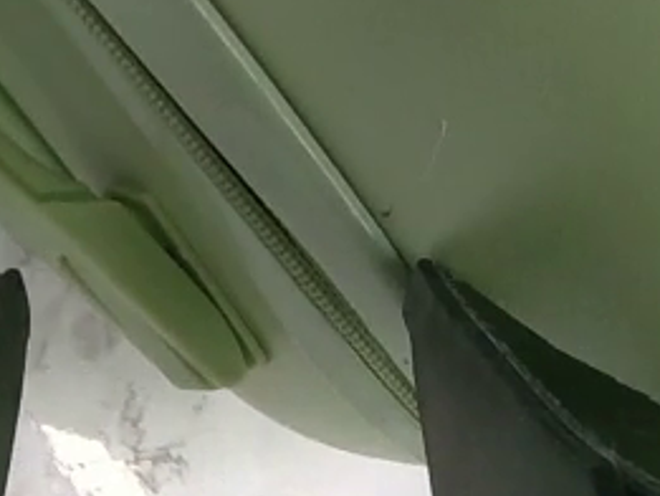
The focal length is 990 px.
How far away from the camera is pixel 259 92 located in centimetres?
13.5

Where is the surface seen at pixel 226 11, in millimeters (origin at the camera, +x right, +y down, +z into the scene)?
(-14, -32, 131)

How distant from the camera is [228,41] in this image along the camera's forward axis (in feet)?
0.434

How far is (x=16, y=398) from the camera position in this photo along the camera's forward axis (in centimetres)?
13.8

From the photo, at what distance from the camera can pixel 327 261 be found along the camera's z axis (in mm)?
155

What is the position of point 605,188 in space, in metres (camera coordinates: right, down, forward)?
(0.033, -0.007, 0.125)

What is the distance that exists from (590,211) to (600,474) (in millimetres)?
53

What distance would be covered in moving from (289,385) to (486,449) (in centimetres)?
9.3

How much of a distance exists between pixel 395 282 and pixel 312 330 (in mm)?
27

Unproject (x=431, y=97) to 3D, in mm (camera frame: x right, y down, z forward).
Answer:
(13, -19, 127)

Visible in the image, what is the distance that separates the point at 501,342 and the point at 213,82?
53mm

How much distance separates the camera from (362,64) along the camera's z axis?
0.128 metres

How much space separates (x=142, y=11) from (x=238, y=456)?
183mm

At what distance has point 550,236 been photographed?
13.4 centimetres

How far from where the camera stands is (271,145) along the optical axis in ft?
0.464

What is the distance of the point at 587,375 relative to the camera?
0.106 metres

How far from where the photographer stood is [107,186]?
0.178 metres
